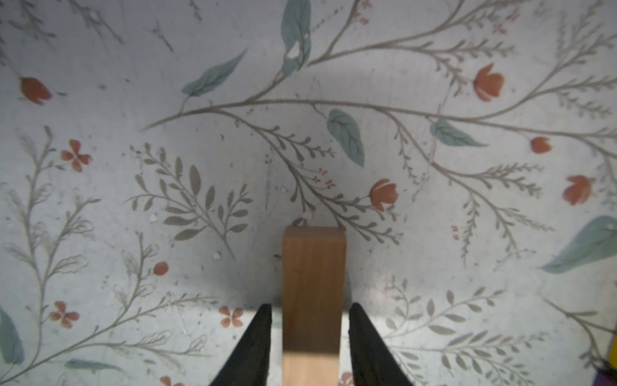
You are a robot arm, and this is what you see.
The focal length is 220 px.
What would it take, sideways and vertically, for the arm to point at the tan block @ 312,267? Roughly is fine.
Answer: Right 0 in, then up 1 in
